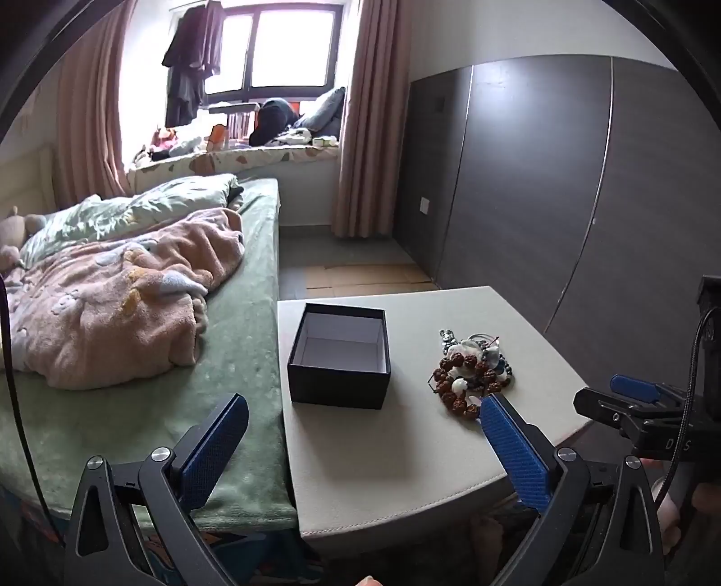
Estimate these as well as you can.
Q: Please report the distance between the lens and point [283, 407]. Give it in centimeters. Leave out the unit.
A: 28.6
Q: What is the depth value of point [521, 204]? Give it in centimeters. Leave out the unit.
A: 80.4
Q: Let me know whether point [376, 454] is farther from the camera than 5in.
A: yes
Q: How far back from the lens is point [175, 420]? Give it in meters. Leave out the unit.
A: 0.240
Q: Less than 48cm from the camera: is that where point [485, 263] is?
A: no
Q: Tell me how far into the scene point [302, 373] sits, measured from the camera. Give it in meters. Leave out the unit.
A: 0.264
